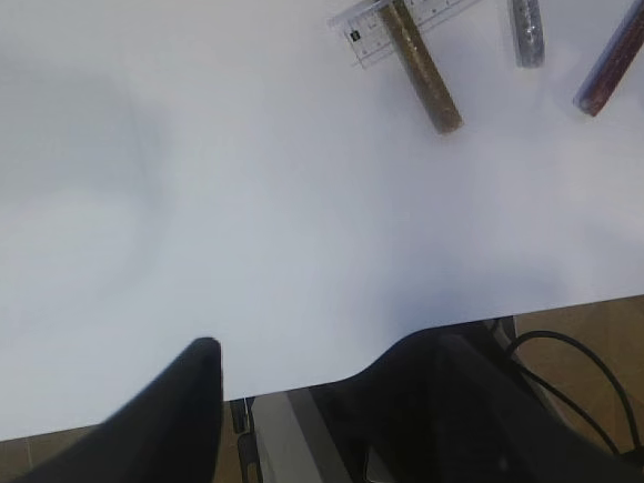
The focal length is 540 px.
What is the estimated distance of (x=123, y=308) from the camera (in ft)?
1.051

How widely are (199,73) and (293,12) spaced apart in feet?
0.219

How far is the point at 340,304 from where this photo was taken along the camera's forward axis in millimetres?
346

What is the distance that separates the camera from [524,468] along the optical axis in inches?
2.87

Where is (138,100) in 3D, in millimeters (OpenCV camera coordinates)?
(-104, -80, 310)

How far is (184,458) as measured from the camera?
93 mm

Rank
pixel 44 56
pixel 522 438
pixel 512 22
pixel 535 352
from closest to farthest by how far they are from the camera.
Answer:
pixel 522 438, pixel 44 56, pixel 512 22, pixel 535 352

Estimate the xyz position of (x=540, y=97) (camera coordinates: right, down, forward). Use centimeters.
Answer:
(14.2, -9.4, 35.9)

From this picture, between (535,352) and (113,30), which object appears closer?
(113,30)

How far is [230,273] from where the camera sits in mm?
330

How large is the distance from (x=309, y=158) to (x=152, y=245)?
0.107 meters

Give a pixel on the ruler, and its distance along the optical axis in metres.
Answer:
(418,9), 0.331 metres

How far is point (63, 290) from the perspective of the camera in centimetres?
31.3

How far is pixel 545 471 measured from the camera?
0.234 feet

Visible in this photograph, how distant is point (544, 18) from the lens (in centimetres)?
35.4

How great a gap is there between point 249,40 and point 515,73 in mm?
171

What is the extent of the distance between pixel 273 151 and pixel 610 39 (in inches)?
9.33

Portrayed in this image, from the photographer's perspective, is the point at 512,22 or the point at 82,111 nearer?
the point at 82,111
